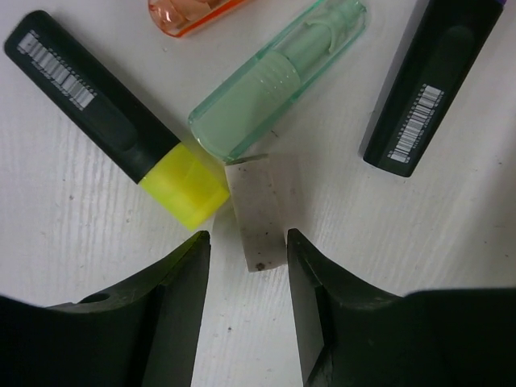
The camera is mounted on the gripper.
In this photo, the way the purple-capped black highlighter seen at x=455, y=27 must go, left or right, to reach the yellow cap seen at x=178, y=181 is left.
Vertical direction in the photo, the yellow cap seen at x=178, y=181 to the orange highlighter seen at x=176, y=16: up.
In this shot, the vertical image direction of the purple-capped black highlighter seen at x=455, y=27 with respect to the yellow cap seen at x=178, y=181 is up.
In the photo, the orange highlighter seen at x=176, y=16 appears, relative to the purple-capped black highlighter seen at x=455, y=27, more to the left.
